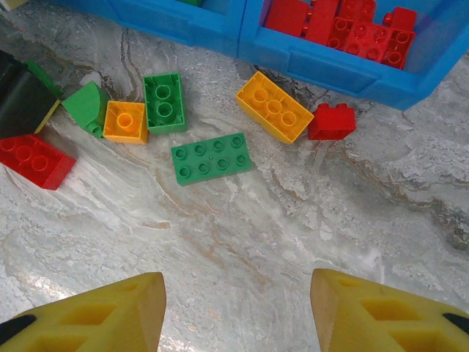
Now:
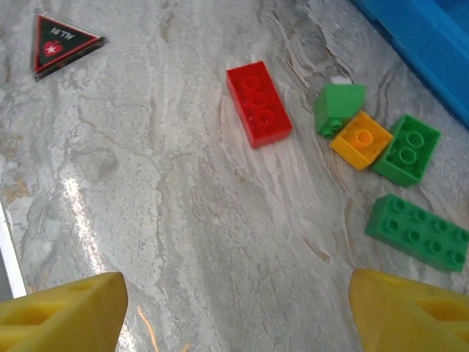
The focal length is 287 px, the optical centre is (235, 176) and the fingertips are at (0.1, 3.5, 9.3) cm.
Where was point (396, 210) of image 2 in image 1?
[180, 158]
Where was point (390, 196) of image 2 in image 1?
[172, 151]
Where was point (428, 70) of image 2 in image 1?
[138, 27]
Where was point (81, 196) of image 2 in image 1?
out of view
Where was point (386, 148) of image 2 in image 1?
[145, 116]
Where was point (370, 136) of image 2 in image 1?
[128, 116]
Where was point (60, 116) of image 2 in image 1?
out of view
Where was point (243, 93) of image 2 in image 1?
[9, 157]
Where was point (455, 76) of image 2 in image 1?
[154, 22]
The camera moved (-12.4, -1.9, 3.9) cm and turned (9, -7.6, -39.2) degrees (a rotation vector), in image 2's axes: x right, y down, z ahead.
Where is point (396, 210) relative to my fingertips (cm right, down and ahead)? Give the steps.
In image 1: (180, 158)
Lens distortion: small
With the camera's turn undone = (180, 158) rotated by (-9, 7.6, 39.2) degrees = (225, 182)
Parallax in x = 225 - 396 = -171 px
Pixels from centre = 225 - 235 = -10 px
Depth = (focal length * move right - pixels from centre * move ahead) / parallax = (287 * (-12.4) - (-10) * 3.9) / (-171) = (-3558.8 - (-39)) / (-171) = -3519.8 / (-171) = 20.6 cm
Right of the camera = (x - centre x) * depth / focal length = (396 - 235) * 20.6 / 287 = 11.6 cm
Down from the camera = (y - centre y) * depth / focal length = (210 - 176) * 20.6 / 287 = 2.4 cm
Offset = (right, down, depth) - fingertips = (11.6, 2.4, 20.6) - (0.1, 3.5, 9.3) = (11.5, -1.1, 11.3) cm
Between the fingers? no
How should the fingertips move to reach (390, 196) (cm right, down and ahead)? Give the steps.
In image 1: (172, 151)
Lens distortion: small
With the camera's turn undone = (172, 151) rotated by (-9, 7.6, 39.2) degrees = (223, 172)
Parallax in x = 223 - 390 = -167 px
Pixels from centre = 223 - 235 = -12 px
Depth = (focal length * move right - pixels from centre * move ahead) / parallax = (287 * (-12.4) - (-12) * 3.9) / (-167) = (-3558.8 - (-46.8)) / (-167) = -3512 / (-167) = 21.0 cm
Right of the camera ≈ 11.5 cm
Down from the camera ≈ 1.5 cm
Offset = (right, down, depth) - fingertips = (11.5, 1.5, 21.0) - (0.1, 3.5, 9.3) = (11.4, -2.0, 11.7) cm
Between the fingers? no
